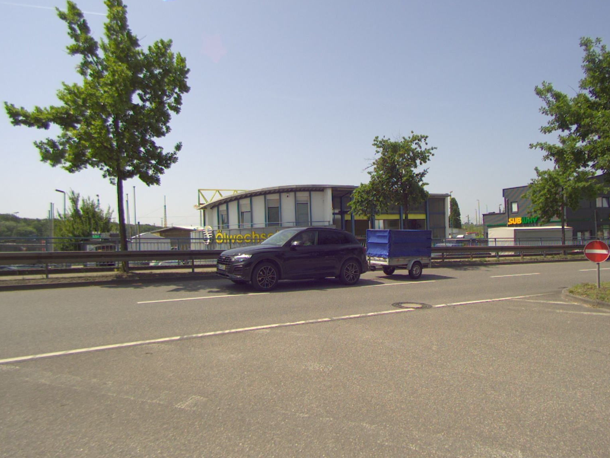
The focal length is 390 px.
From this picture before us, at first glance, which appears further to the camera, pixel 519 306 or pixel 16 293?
pixel 16 293

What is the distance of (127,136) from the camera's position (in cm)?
1143

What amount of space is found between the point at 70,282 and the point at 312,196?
865 inches

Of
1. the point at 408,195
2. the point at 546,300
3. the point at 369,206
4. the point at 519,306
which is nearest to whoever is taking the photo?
the point at 519,306

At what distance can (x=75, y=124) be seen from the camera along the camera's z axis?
40.9 ft

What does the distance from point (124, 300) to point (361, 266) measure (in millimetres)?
6678

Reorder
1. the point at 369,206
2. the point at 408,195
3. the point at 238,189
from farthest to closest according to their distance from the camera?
1. the point at 238,189
2. the point at 369,206
3. the point at 408,195

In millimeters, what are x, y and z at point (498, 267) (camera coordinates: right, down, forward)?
(8500, 1600, 16896)

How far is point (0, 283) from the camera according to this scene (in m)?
9.84

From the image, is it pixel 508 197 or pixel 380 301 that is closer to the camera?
pixel 380 301

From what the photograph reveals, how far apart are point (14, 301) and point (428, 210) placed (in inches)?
1375

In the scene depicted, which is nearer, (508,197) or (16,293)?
(16,293)

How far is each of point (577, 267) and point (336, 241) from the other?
11965 millimetres

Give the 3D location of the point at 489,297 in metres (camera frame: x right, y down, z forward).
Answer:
(4.39, 1.57, 9.15)

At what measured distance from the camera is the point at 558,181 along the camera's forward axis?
2241cm

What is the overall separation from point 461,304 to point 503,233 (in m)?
21.8

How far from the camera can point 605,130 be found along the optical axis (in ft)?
28.0

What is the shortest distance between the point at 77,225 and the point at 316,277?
2482cm

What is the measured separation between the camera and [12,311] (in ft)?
23.2

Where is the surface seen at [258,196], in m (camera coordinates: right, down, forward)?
(-3.59, -2.41, 30.87)

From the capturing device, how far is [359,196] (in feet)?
59.5

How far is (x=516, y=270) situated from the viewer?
15.6m

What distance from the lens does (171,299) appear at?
847 cm
